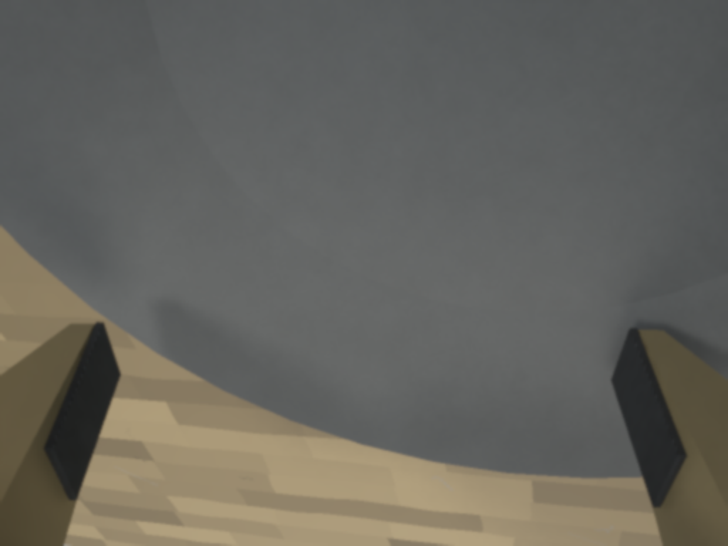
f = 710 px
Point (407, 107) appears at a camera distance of 10.2 cm.
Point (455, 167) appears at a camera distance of 10.7 cm.
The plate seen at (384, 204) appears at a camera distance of 11.5 cm.
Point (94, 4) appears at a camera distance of 9.6 cm.
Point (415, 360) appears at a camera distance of 13.5 cm.
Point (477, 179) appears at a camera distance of 10.8 cm.
